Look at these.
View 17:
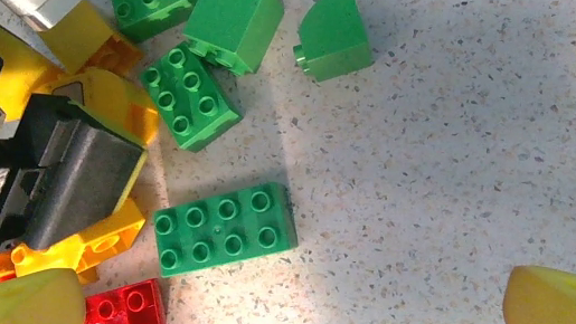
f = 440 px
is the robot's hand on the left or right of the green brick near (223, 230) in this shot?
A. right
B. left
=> A. right
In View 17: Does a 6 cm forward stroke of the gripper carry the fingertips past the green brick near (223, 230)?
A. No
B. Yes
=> A. No
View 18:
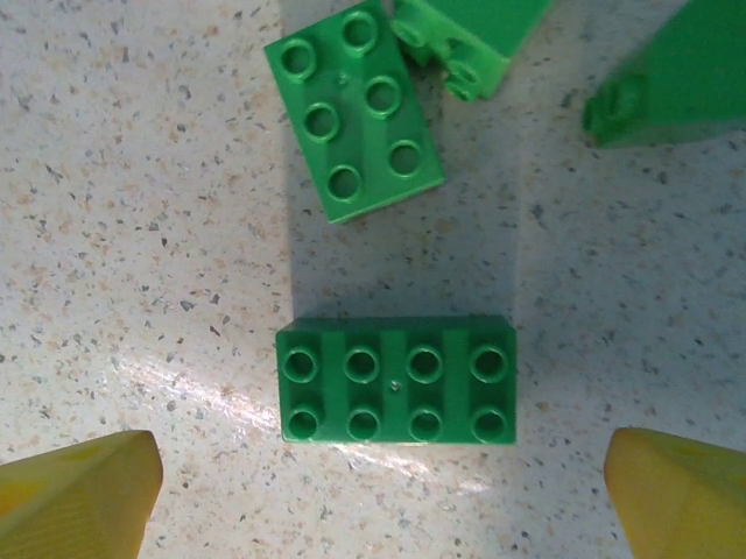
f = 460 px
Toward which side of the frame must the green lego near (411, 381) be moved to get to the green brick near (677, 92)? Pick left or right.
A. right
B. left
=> A. right
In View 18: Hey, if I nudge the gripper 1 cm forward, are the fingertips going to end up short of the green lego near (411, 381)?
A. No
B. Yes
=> B. Yes
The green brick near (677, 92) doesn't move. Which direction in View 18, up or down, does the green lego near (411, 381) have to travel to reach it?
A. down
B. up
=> B. up
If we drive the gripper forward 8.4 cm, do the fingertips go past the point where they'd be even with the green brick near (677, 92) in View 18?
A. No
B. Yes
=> B. Yes
